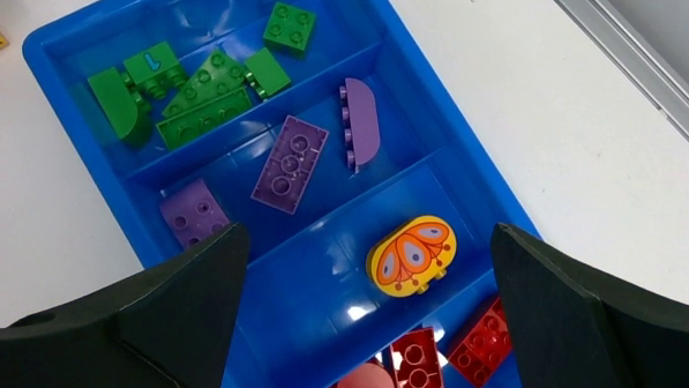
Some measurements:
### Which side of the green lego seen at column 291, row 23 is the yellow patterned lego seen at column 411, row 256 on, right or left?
Right

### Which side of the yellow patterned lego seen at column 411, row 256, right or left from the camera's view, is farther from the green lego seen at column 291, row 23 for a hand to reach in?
Right

